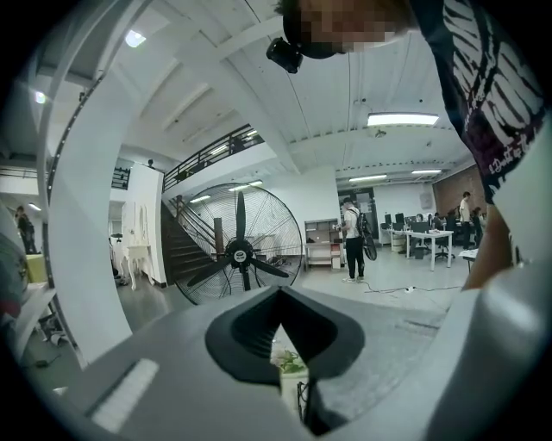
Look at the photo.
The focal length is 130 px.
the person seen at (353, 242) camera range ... 2.1 meters
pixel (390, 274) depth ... 2.0 meters
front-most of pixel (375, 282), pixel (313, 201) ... Pixel (375, 282)
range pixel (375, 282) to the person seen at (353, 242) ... 0.9 meters
